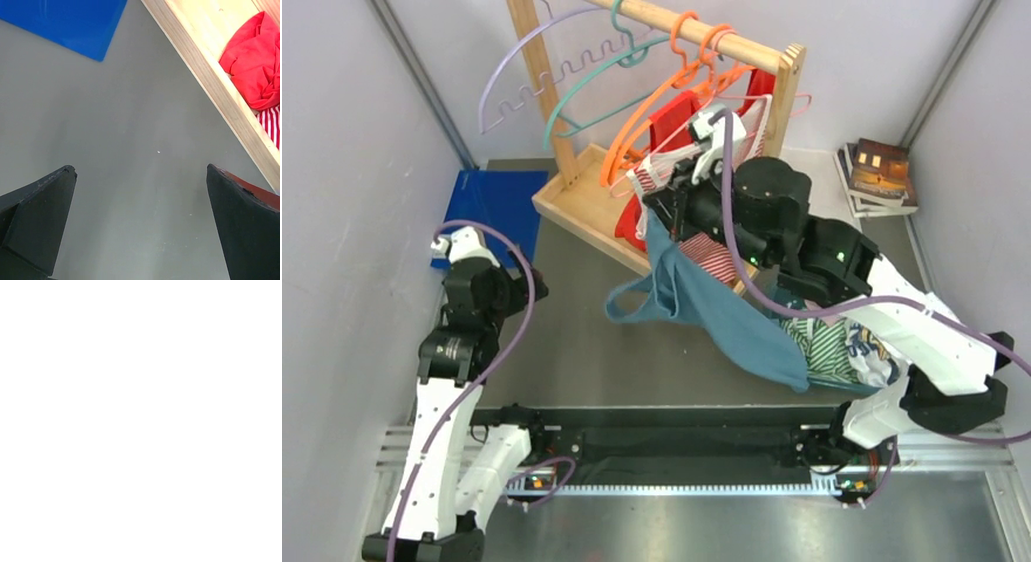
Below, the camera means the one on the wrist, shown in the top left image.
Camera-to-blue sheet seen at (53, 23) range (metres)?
Approximately 0.371m.
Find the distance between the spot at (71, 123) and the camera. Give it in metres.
Approximately 0.359m.
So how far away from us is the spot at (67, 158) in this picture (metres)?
Approximately 0.350m.
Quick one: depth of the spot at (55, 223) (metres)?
Approximately 0.115m.
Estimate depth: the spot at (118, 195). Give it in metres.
Approximately 0.362m.
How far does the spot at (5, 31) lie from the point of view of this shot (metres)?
Approximately 0.353m.
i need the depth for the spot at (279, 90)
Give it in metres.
Approximately 0.396m.
